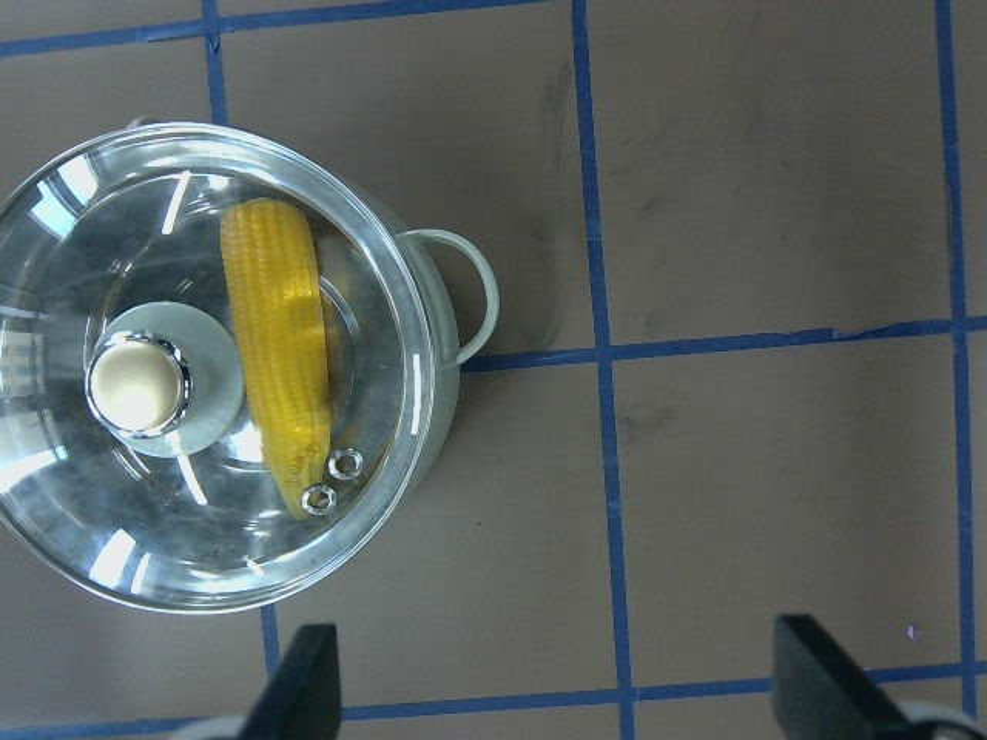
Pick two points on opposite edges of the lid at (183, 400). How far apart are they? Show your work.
Real size ≈ 24.4 cm
Edge pixels: (86, 590), (307, 159)
Apparent size = √((307 − 86)² + (590 − 159)²) = 484 px
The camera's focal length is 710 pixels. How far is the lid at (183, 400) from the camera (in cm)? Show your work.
Depth = focal length × real size ÷ apparent size = 710 × 24.4 ÷ 484 = 35.8 cm
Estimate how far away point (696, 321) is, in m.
0.48
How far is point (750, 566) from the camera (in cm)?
48.7
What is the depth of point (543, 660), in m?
0.49
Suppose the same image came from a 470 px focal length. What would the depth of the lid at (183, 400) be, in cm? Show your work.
Depth = focal length × real size ÷ apparent size = 470 × 24.4 ÷ 484 = 23.7 cm
